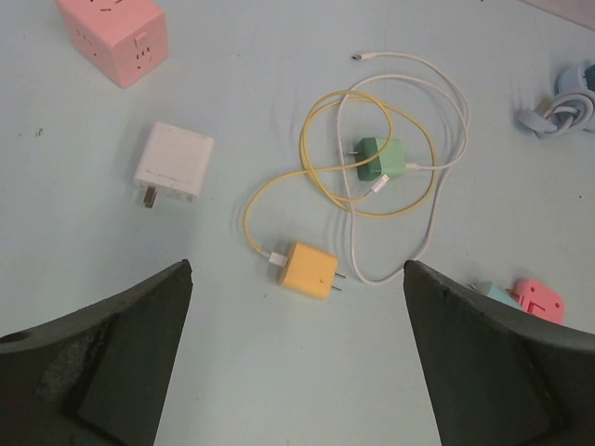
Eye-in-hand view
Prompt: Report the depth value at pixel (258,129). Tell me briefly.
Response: Roughly 366 mm.

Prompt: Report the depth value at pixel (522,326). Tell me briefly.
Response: Roughly 80 mm.

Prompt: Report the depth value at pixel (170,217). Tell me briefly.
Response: Roughly 320 mm.

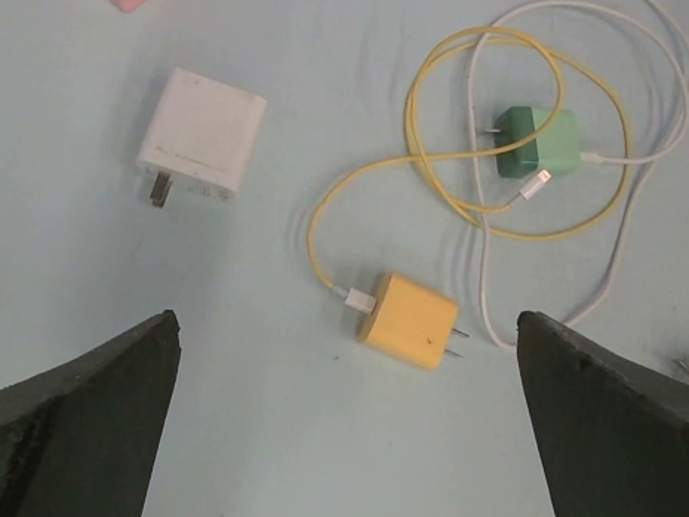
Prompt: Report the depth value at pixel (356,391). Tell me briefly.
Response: Roughly 322 mm.

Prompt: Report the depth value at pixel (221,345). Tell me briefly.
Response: Roughly 311 mm.

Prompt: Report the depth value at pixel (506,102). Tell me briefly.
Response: Roughly 380 mm.

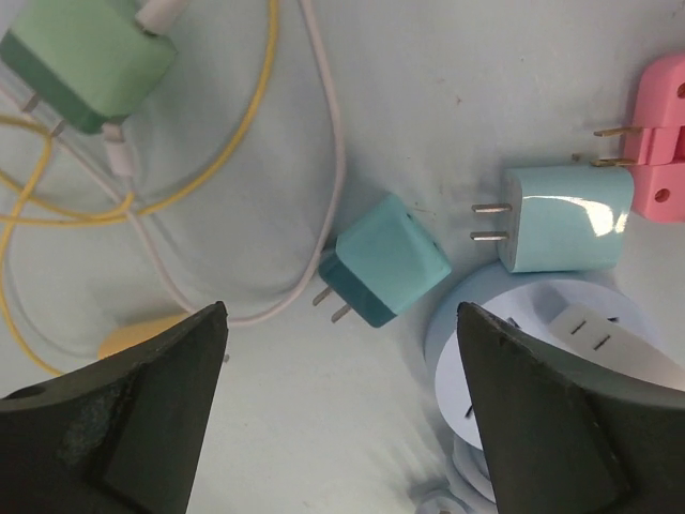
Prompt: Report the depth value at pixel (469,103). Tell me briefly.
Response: Roughly 171 mm.

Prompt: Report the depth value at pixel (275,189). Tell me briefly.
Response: Roughly 190 mm.

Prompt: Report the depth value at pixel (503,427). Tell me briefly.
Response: Roughly 104 mm.

